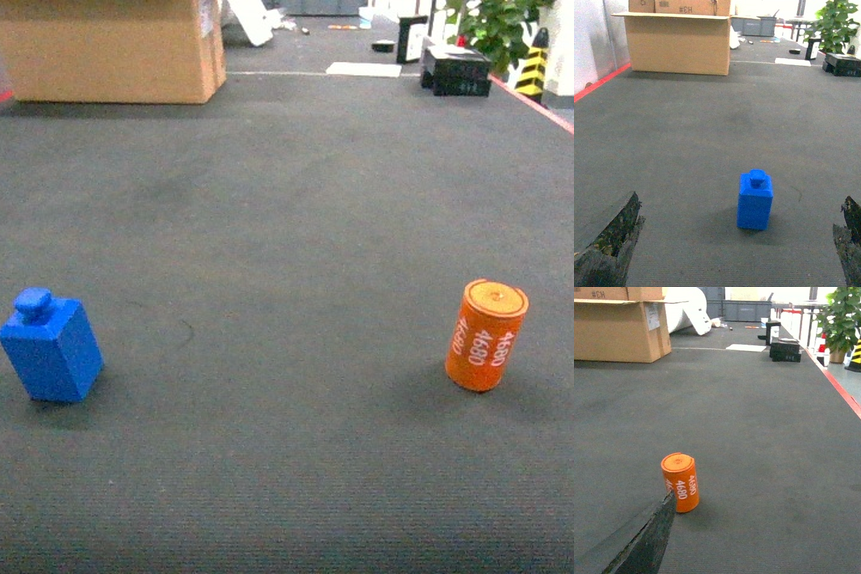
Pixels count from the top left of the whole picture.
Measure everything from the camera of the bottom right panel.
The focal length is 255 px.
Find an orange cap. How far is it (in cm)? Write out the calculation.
Location: (681, 481)
Opposite edges: (676, 452), (684, 512)
Size in pixels = sqrt((684 - 676)^2 + (512 - 452)^2) = 61 px
Actual size: about 9.0 cm
Depth = focal length * actual size / size in pixels = 255 * 9.0 / 61 = 37.6 cm
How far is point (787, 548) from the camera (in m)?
0.334
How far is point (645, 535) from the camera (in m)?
0.078
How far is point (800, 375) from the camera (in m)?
1.028
